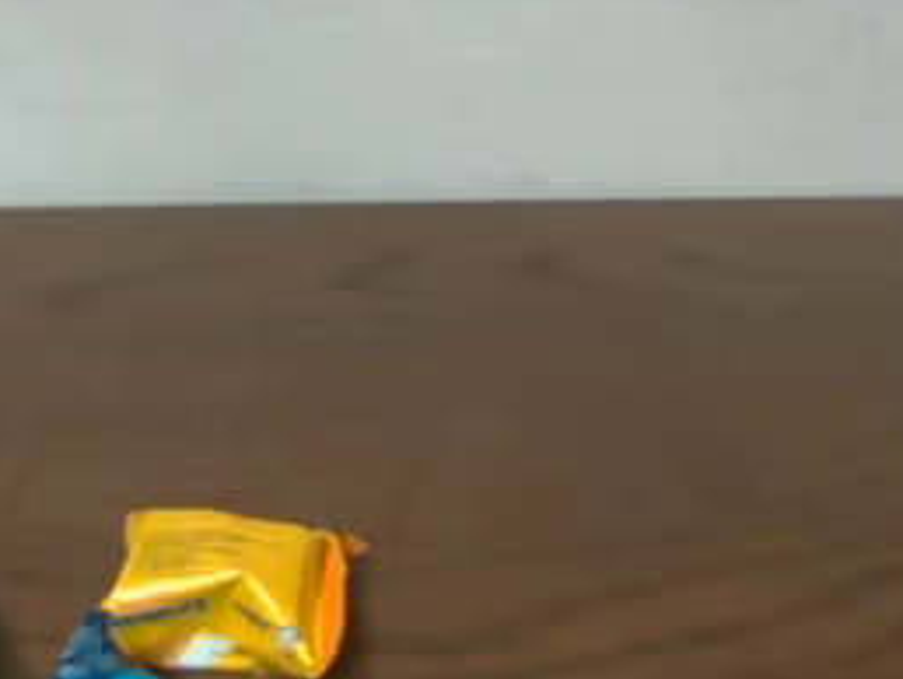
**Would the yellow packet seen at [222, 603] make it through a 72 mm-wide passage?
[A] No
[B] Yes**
B

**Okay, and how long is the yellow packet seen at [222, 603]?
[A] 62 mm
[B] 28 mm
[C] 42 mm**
A

